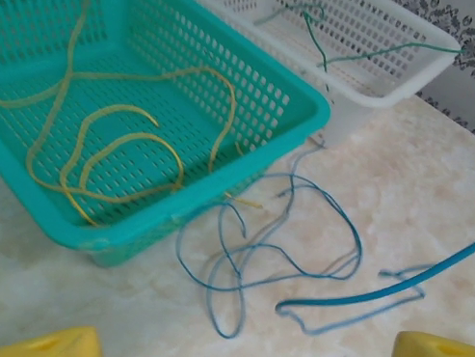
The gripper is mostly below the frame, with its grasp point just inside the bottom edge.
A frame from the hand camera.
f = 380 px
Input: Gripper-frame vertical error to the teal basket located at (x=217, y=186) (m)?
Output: down: 0.028
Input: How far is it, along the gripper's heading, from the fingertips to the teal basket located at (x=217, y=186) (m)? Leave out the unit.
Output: 0.171
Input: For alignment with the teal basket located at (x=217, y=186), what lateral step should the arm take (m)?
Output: left: 0.020
